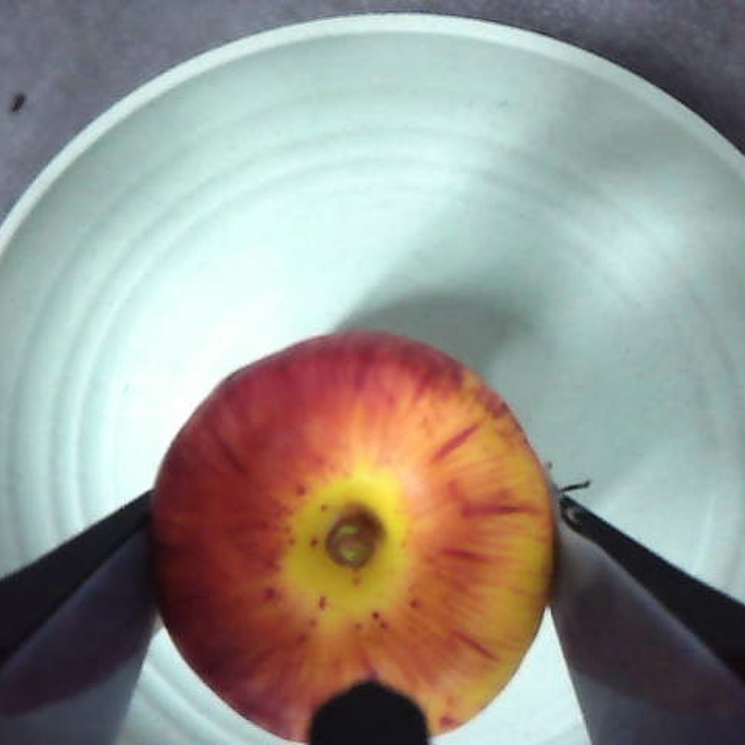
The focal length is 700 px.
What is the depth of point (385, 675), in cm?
10.1
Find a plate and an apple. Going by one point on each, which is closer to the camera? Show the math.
Plate: at (472, 187), depth: about 15.6 cm
Apple: at (354, 505), depth: about 10.2 cm
Depths: 10.2 < 15.6
Closer to the camera: apple
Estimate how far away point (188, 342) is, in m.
0.168
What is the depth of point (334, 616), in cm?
10.1
